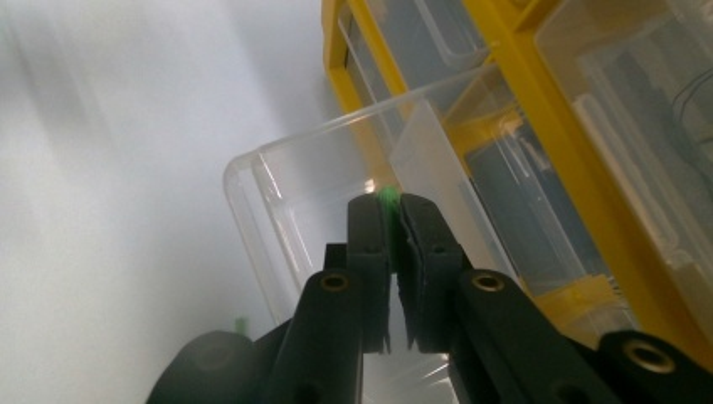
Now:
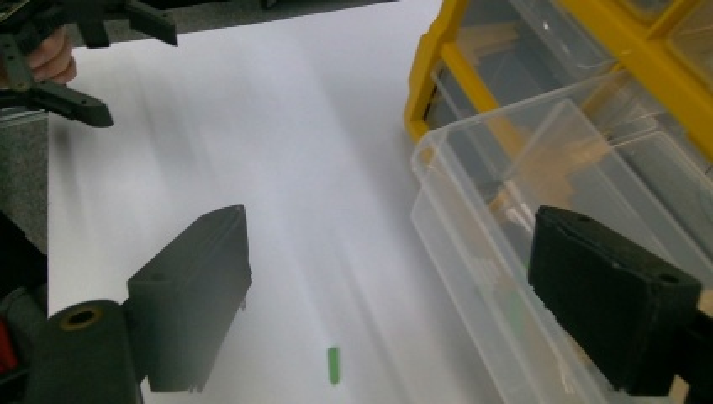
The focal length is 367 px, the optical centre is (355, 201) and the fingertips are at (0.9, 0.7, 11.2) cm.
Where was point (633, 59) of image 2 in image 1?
[500, 53]
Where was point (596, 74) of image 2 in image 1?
[468, 67]
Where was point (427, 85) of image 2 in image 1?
[338, 32]
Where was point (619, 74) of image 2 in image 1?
[490, 69]
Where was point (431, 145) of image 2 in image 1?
[237, 171]
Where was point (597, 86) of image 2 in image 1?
[471, 81]
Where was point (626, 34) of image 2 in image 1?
[496, 21]
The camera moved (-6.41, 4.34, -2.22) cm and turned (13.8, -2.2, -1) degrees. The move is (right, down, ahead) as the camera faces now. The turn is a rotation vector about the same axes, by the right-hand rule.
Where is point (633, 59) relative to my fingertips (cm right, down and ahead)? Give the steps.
Match in image 1: (500, 53)
Lens distortion: small
Corrected for the turn = (500, 53) rotated by (-13.8, 2.2, 1) degrees = (509, 149)
Disparity in x = 509 − 633 = -124 px
Pixels from centre = 509 − 355 = 154 px
Depth = (focal length × move right − pixels from centre × move ahead) / disparity = (367 × (-6.41) − 154 × (-2.22)) / (-124) = (-2352.47 − (-341.88)) / (-124) = -2010.59 / (-124) = 16.2 cm
Right of the camera = (x − centre x) × depth / focal length = (633 − 355) × 16.2 / 367 = 12.3 cm
Down from the camera = (y − centre y) × depth / focal length = (59 − 201) × 16.2 / 367 = -6.3 cm
Offset = (right, down, depth) − fingertips = (12.3, -6.3, 16.2) − (0.9, 0.7, 11.2) = (11.4, -7.0, 5.0) cm
Is that point where the fingertips would close? no
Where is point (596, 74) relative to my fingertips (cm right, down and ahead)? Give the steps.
Match in image 1: (468, 67)
Lens distortion: small
Corrected for the turn = (468, 67) rotated by (-13.8, 2.2, 1) degrees = (478, 162)
Disparity in x = 478 − 596 = -118 px
Pixels from centre = 478 − 355 = 123 px
Depth = (focal length × move right − pixels from centre × move ahead) / disparity = (367 × (-6.41) − 123 × (-2.22)) / (-118) = (-2352.47 − (-273.06)) / (-118) = -2079.41 / (-118) = 17.6 cm
Right of the camera = (x − centre x) × depth / focal length = (596 − 355) × 17.6 / 367 = 11.6 cm
Down from the camera = (y − centre y) × depth / focal length = (74 − 201) × 17.6 / 367 = -6.1 cm
Offset = (right, down, depth) − fingertips = (11.6, -6.1, 17.6) − (0.9, 0.7, 11.2) = (10.7, -6.8, 6.4) cm
Is that point where the fingertips would close? no
